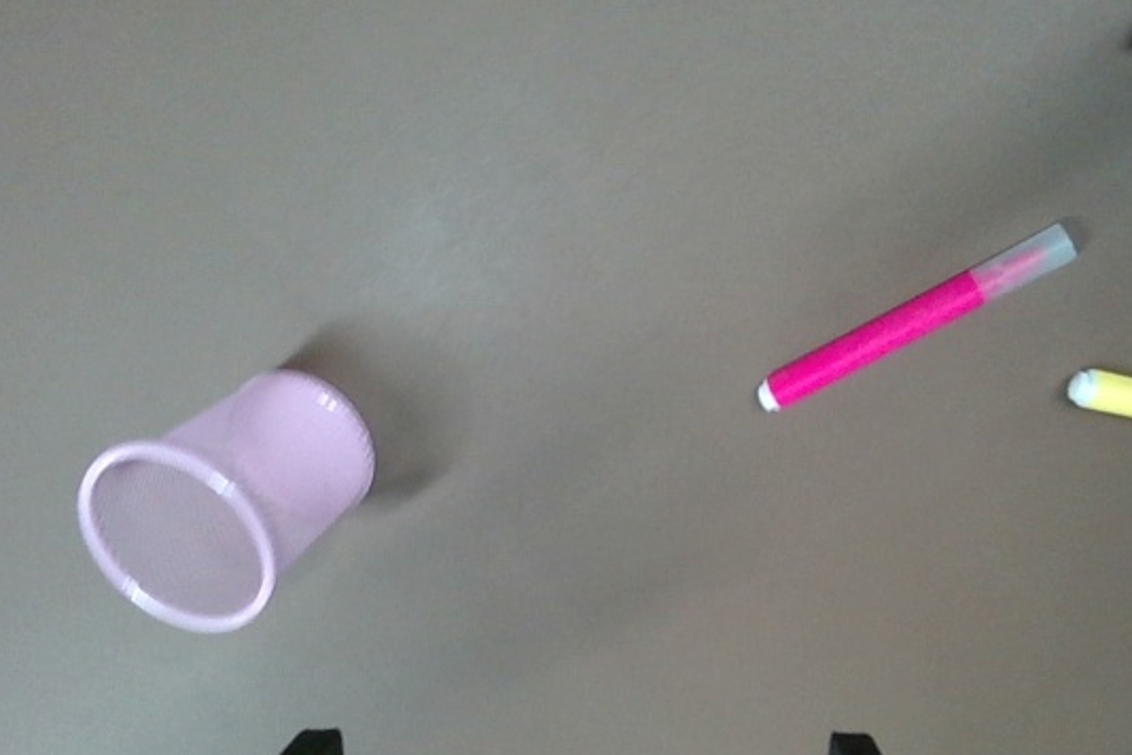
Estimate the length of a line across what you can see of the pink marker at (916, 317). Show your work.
Physical span: about 13.5 cm
Opposite edges: (758, 400), (1069, 239)
Span in pixels = sqrt((1069 - 758)^2 + (400 - 239)^2) = 350 px
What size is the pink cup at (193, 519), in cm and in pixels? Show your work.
Physical span: about 12.9 cm
Opposite edges: (121, 592), (327, 387)
Span in pixels = sqrt((327 - 121)^2 + (592 - 387)^2) = 291 px
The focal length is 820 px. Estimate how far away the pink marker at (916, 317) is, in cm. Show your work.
Depth = focal length * physical span / span in pixels = 820 * 13.5 / 350 = 31.6 cm
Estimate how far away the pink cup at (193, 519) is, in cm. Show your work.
Depth = focal length * physical span / span in pixels = 820 * 12.9 / 291 = 36.4 cm
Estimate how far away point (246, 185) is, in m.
0.372
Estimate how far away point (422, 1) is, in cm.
32.3
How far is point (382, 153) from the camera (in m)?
0.353
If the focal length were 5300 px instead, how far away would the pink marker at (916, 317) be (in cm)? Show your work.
Depth = focal length * physical span / span in pixels = 5300 * 13.5 / 350 = 204.4 cm
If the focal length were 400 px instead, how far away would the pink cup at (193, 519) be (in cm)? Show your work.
Depth = focal length * physical span / span in pixels = 400 * 12.9 / 291 = 17.7 cm
